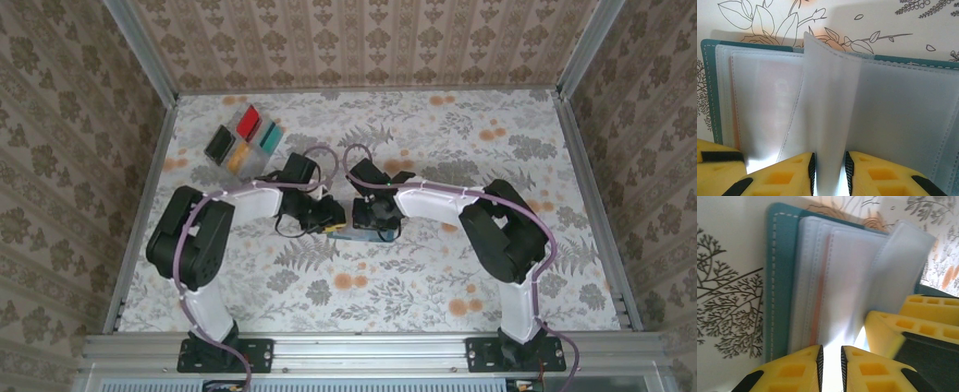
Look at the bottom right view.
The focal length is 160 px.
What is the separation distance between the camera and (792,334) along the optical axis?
0.08m

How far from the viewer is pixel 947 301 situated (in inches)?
4.67

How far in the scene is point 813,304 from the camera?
0.09m

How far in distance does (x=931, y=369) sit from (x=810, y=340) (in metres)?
0.06

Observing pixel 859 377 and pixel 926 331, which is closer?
pixel 859 377

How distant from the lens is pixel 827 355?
0.356 ft

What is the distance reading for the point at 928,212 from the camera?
0.475 ft

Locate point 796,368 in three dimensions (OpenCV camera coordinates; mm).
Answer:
(-14, 33, 70)

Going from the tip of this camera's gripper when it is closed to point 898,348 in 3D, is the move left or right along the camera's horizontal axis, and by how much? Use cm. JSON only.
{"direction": "right", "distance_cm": 3.5}

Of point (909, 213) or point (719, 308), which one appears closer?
point (719, 308)

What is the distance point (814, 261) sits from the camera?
0.07m

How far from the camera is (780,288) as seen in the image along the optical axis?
71 mm

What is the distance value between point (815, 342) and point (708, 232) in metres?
0.07

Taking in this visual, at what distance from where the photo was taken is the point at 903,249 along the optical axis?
0.13 m

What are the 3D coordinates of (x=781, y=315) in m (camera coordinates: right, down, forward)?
(-0.023, 0.010, 0.076)

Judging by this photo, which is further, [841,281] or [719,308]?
[841,281]

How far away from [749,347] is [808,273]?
0.152 feet

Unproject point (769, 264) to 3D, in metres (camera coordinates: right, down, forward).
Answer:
(-0.024, -0.012, 0.065)

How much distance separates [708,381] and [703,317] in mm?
32

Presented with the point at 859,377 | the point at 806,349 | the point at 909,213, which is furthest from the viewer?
the point at 909,213

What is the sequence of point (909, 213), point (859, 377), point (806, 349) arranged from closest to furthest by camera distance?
point (859, 377), point (806, 349), point (909, 213)

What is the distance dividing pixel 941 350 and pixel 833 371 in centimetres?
8.3

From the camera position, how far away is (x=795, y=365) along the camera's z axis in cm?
7.0

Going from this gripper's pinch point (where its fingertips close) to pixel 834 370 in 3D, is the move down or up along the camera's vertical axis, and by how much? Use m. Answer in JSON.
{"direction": "down", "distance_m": 0.028}

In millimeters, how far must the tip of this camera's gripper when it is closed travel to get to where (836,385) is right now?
67

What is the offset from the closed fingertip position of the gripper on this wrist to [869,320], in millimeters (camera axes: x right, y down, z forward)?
(27, -16, 21)

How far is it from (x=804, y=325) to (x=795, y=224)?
1.97 inches
